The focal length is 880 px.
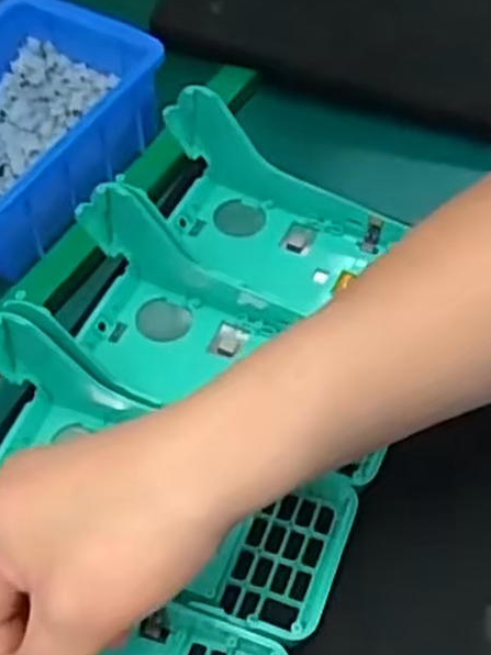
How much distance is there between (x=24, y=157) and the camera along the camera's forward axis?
1.575 ft

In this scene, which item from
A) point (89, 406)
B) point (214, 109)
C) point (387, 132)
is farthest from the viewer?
point (387, 132)

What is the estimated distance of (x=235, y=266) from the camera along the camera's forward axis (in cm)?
44.0

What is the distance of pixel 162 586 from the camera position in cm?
25.6

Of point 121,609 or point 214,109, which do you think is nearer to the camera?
point 121,609

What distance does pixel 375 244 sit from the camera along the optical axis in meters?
0.46

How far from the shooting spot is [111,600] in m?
0.25

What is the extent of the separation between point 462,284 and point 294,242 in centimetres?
18.3

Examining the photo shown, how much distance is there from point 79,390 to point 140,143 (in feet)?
0.54

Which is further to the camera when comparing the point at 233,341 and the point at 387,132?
the point at 387,132

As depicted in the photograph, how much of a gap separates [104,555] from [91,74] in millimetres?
318

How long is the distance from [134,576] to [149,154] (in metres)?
0.30

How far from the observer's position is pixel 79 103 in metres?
0.49

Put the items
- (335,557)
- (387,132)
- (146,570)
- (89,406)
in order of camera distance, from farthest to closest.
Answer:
(387,132), (89,406), (335,557), (146,570)

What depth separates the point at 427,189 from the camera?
521mm

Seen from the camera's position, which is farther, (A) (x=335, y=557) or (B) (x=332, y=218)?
(B) (x=332, y=218)

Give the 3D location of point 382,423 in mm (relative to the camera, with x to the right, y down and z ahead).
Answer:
(45, 32, 285)

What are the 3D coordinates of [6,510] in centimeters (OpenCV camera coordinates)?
(-7.2, 5.5, 26.1)

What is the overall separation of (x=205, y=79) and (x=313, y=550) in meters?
0.31

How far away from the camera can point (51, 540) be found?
25.5 centimetres

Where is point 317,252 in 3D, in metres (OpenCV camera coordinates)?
(0.037, -0.037, 0.459)

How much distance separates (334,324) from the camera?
287 millimetres
